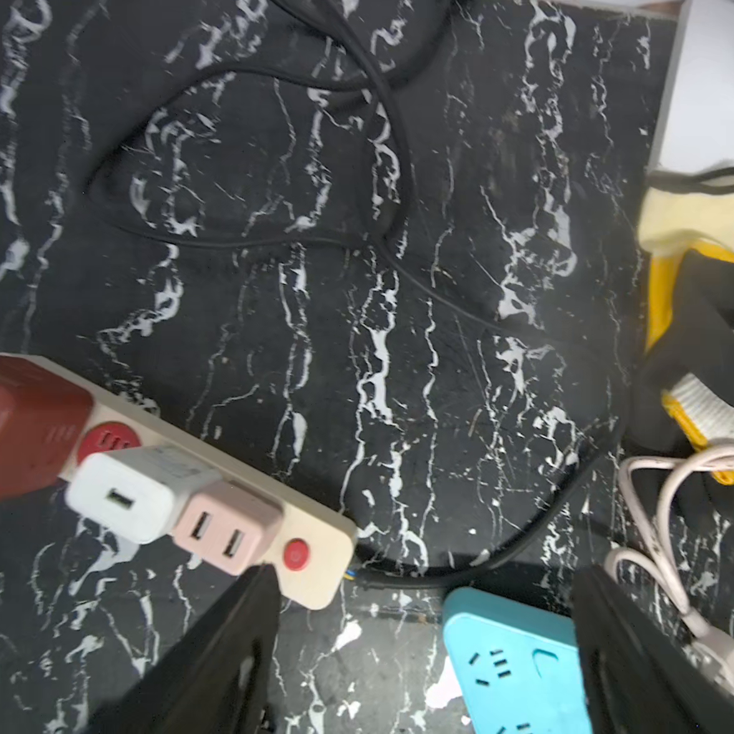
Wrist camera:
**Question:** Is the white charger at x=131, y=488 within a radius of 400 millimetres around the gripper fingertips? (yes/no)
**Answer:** Yes

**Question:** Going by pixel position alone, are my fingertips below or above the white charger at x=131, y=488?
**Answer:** Below

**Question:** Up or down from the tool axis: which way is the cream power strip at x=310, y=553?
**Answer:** down

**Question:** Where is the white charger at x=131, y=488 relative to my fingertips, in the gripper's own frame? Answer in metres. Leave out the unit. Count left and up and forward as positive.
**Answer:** (0.137, -0.052, 0.083)

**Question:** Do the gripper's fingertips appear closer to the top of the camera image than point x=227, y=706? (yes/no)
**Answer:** Yes

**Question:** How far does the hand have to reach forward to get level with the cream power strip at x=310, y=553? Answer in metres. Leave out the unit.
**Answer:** 0.111

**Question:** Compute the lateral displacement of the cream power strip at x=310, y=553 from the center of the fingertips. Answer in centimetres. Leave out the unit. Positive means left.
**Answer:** 7.0

